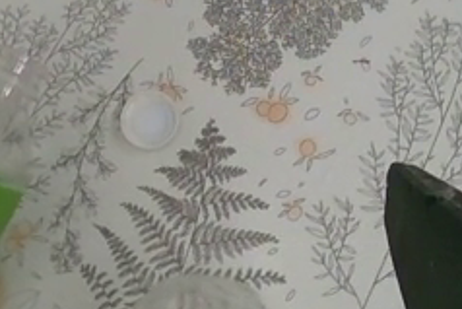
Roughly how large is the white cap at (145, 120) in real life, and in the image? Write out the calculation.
Real span ~ 3.2 cm
Opposite edges: (121, 120), (179, 120)
Span in the image = 179 - 121 = 58 px
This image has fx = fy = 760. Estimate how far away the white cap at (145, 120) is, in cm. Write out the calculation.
Depth = focal length * real span / span in the image = 760 * 3.2 / 58 = 41.9 cm
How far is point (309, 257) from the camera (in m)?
0.382
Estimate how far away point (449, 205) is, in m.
0.114
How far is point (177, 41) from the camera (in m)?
0.421
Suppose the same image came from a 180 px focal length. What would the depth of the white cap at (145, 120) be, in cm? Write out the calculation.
Depth = focal length * real span / span in the image = 180 * 3.2 / 58 = 9.9 cm
